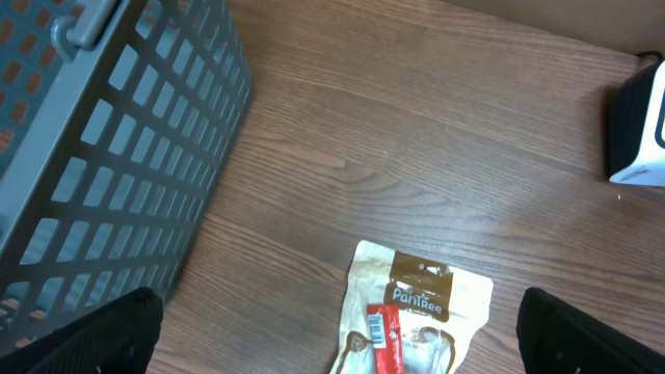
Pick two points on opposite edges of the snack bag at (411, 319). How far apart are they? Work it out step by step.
True span ≈ 14.8 cm
Opposite edges: (342, 306), (476, 331)
Apparent span = √((476 - 342)² + (331 - 306)²) = 136 px
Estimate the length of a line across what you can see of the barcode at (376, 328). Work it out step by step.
True span ≈ 3.3 cm
Opposite edges: (375, 315), (379, 348)
Apparent span = √((379 - 375)² + (348 - 315)²) = 33 px
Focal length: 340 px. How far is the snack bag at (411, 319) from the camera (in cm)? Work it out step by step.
Distance from the camera = focal length · true span / apparent span = 340 · 14.8 / 136 = 37.0 cm
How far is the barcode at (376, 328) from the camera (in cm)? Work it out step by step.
Distance from the camera = focal length · true span / apparent span = 340 · 3.3 / 33 = 34.0 cm
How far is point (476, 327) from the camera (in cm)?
36.5
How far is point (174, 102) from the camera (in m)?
0.260
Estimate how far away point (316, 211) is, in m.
0.411
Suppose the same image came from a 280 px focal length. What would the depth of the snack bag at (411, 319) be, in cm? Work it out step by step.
Distance from the camera = focal length · true span / apparent span = 280 · 14.8 / 136 = 30.5 cm
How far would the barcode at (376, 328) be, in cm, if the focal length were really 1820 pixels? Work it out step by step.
Distance from the camera = focal length · true span / apparent span = 1820 · 3.3 / 33 = 182.0 cm
